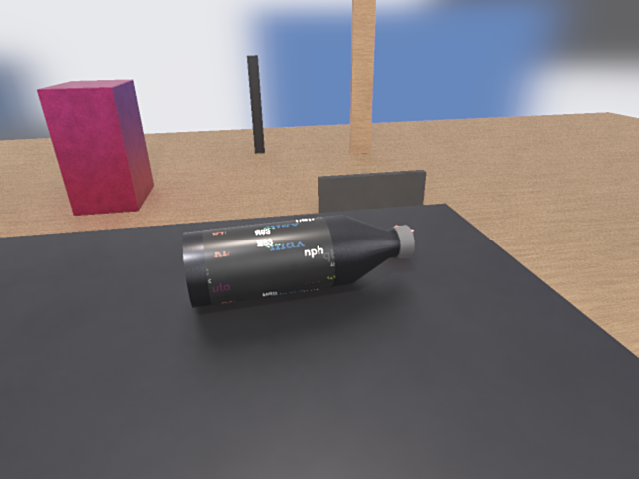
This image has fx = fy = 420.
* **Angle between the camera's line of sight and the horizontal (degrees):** 26
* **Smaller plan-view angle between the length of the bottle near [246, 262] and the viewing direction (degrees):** 76
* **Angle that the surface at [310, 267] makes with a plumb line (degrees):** 8
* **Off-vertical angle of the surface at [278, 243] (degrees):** 50
